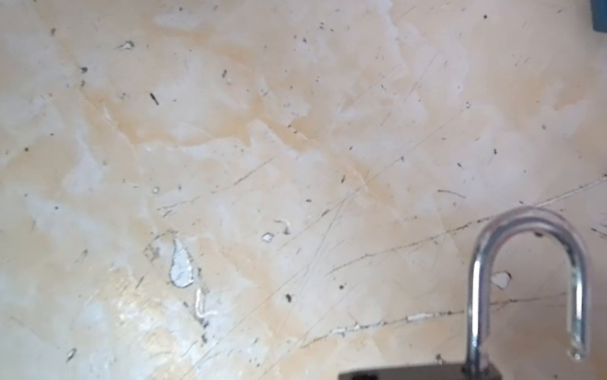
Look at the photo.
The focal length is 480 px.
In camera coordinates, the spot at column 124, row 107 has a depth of 8.0 inches.
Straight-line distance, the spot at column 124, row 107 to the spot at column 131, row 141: 0.5 inches.
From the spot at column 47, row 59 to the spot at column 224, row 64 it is 2.7 inches.
